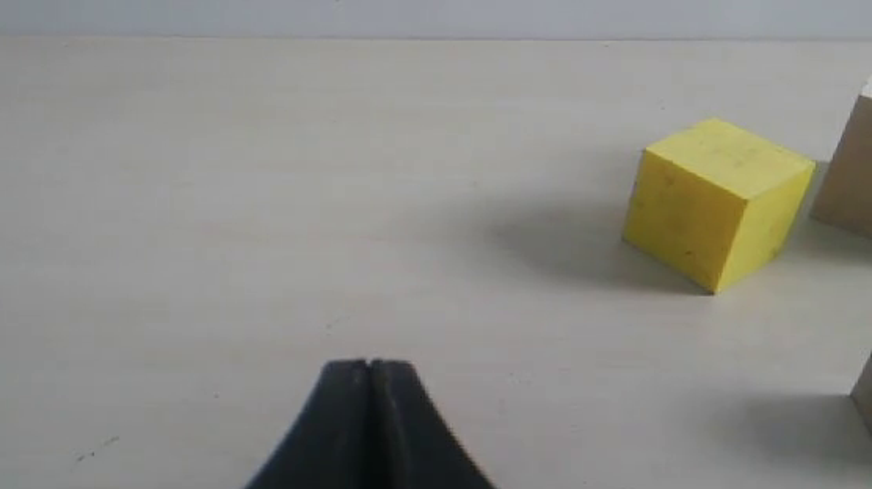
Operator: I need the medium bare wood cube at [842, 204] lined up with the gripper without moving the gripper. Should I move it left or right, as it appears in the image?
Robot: Left.
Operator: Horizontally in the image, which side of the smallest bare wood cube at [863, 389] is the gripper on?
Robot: Left.
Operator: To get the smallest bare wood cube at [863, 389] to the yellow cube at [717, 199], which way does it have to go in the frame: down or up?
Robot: Up.
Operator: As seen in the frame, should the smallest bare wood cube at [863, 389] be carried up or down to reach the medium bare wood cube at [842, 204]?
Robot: Up.
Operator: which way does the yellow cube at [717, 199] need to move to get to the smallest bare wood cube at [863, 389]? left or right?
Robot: Right.
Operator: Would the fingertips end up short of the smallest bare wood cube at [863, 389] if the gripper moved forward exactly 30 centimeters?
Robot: No.
